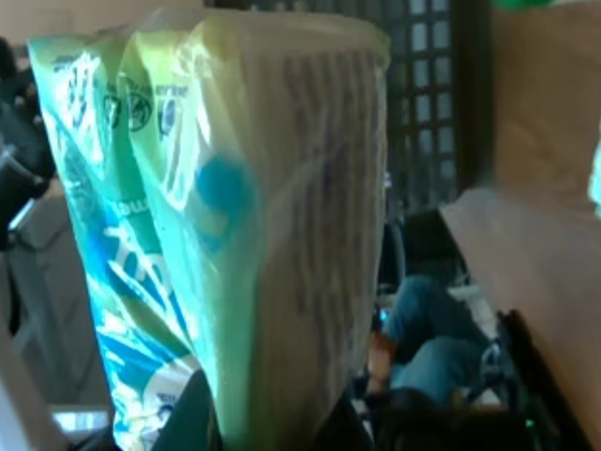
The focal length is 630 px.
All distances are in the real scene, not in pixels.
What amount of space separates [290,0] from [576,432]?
442 millimetres

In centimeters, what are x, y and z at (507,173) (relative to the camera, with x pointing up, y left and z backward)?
(4.9, -19.3, -58.5)

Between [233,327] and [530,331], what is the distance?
553 millimetres

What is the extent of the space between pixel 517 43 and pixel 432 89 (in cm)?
12.3

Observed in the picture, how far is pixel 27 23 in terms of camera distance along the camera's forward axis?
2.916ft

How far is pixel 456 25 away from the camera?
61.7cm

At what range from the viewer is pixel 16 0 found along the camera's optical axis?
0.875 metres

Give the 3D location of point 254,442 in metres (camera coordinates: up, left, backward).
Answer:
(-0.025, 0.005, -0.075)

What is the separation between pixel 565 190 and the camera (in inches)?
18.33

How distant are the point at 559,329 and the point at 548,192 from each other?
0.109m

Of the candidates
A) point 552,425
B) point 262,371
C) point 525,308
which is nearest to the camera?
point 262,371

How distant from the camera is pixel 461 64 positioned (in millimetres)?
632

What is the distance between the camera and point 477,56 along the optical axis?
63.3 centimetres

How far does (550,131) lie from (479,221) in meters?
0.225

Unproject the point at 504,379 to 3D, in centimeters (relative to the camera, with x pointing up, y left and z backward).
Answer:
(-14.3, -19.0, -60.3)

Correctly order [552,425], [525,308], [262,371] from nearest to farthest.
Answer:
[262,371]
[552,425]
[525,308]

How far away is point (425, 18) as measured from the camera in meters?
0.608

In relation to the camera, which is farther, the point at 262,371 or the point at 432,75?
the point at 432,75

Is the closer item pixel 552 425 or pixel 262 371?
pixel 262 371

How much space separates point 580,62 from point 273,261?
41.0 cm

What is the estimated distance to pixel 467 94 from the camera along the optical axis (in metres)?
0.646

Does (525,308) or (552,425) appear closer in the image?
(552,425)

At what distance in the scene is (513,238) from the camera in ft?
1.950
